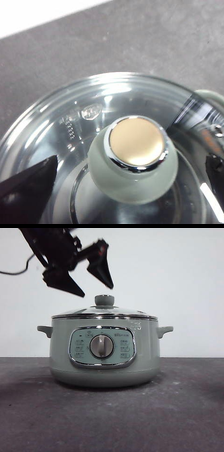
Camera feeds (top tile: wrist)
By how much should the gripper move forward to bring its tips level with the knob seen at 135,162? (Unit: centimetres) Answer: 1.6 centimetres
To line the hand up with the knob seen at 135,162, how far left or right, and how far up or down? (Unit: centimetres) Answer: 0.2 centimetres to the right; 1.1 centimetres down
